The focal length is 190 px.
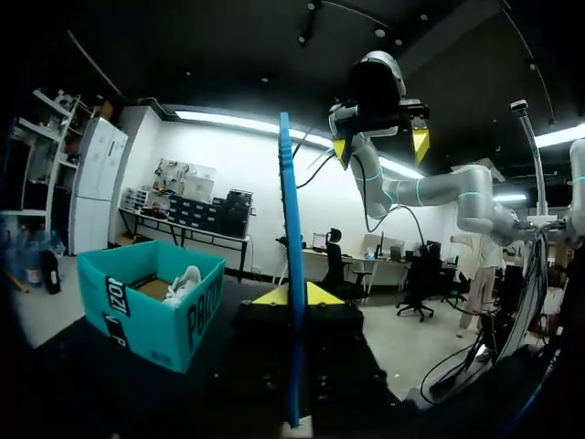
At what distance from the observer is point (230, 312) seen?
0.537 m

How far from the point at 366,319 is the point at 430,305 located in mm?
1742

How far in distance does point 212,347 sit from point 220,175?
2988mm

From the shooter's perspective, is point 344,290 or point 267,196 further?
point 267,196

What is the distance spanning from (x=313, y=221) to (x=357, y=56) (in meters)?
2.682

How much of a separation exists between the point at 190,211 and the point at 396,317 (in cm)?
337.4

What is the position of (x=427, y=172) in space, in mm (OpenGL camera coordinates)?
(2801, 918, -3347)

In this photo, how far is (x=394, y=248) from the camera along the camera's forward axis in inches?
123.75

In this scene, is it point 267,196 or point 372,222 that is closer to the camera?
point 267,196

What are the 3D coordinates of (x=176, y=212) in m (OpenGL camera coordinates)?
(-1.806, 0.043, -2.527)

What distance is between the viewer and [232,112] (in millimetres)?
2621

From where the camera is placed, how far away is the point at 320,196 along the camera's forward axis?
3211 mm

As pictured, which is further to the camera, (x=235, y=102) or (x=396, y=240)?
(x=396, y=240)

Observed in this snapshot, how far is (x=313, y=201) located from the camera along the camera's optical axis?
3193mm

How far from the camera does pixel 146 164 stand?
2773mm

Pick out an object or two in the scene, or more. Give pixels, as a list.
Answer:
- insole (291, 275)

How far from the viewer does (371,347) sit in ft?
4.877

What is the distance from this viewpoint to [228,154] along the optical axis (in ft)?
9.845
